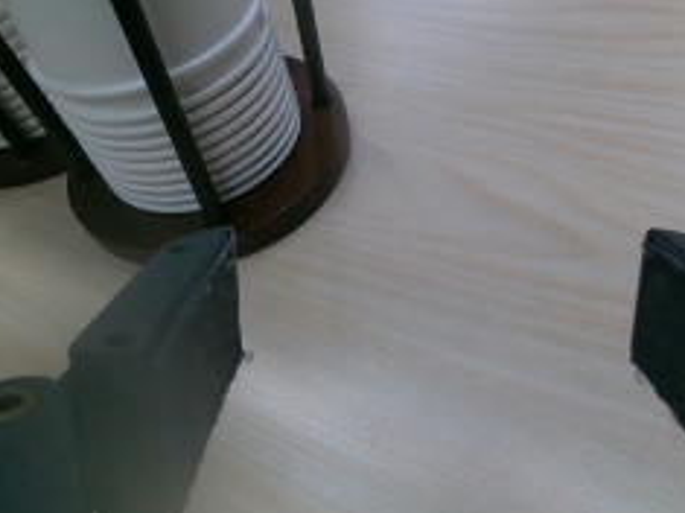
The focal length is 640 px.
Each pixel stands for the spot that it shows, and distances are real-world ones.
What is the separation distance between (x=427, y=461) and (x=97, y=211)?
145 millimetres

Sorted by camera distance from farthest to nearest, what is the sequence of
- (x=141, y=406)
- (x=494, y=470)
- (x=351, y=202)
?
(x=351, y=202), (x=494, y=470), (x=141, y=406)

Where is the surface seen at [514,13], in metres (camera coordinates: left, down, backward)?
(-0.077, -0.109, -0.274)

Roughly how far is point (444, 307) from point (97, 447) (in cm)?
13.2

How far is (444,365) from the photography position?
7.07 inches

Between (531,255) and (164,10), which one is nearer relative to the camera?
(164,10)

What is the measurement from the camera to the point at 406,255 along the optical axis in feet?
0.68

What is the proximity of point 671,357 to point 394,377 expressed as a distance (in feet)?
0.32

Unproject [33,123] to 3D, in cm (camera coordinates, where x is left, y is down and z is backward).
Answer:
(12.3, -5.3, -25.7)

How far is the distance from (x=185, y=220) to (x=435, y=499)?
0.12 m

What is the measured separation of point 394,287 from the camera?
7.85 inches

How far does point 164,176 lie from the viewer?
8.03 inches

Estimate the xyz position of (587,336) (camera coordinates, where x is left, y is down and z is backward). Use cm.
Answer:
(-6.9, 2.3, -17.6)

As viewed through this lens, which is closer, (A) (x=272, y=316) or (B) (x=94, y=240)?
(A) (x=272, y=316)

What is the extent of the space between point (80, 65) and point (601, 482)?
0.17m

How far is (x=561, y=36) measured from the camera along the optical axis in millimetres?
259

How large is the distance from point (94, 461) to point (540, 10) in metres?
0.27

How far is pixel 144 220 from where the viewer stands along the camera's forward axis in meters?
0.22

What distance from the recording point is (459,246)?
20.4cm

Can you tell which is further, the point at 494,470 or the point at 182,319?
the point at 494,470

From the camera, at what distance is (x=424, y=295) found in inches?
7.68

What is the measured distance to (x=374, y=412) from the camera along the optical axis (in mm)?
176

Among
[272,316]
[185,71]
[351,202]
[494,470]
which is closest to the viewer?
[494,470]
